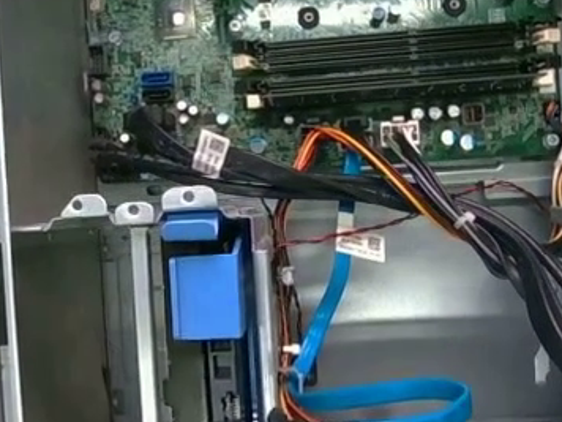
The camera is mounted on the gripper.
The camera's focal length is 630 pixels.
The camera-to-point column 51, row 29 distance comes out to 27.7cm.
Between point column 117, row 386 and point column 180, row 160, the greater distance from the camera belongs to point column 117, row 386.
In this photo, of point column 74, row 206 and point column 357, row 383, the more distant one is point column 357, row 383.
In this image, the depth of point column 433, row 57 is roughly 32.4cm.
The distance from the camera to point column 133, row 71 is 33.6cm.
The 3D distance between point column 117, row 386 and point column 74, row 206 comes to 18.6cm.
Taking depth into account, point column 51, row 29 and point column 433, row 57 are 18.7cm apart.
